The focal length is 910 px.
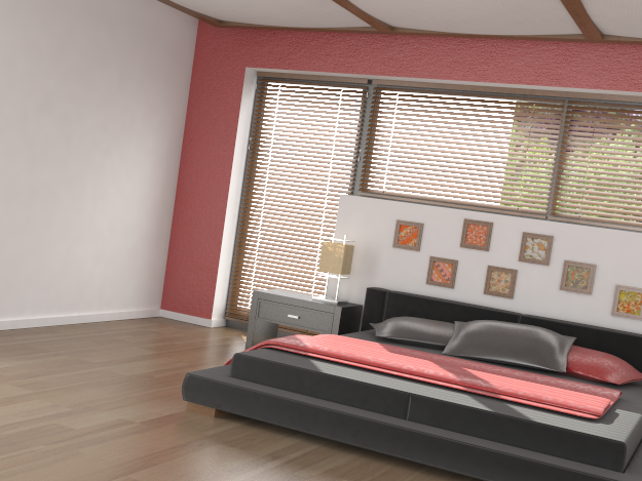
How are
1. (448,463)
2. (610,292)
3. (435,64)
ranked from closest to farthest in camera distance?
(448,463) → (610,292) → (435,64)

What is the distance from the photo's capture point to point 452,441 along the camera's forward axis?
3873 millimetres

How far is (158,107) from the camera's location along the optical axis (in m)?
7.08

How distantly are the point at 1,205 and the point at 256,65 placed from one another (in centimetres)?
244

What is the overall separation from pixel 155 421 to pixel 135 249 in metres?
3.10

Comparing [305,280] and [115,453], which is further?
[305,280]

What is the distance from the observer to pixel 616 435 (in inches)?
152

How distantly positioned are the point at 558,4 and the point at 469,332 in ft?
6.39

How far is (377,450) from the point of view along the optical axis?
13.1 feet

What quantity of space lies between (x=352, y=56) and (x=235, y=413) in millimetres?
3437

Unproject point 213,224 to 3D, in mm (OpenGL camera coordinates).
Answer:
(-872, 132, -7318)

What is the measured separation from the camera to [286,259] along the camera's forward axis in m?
7.24

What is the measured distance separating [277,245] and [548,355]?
2.61 metres

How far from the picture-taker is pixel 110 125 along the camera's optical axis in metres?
6.57

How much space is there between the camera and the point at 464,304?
6.20 meters

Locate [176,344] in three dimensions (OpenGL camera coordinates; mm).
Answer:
(-1009, -723, -6280)

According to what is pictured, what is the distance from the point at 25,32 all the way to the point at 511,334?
11.6 ft

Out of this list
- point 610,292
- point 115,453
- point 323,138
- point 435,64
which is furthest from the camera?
point 323,138

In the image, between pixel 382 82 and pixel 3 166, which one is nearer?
pixel 3 166

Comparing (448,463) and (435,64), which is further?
(435,64)

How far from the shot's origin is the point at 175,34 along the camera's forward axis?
23.5 ft

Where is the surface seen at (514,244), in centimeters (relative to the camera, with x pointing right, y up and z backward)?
(130, -3, -624)

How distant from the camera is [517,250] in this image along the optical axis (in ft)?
20.5
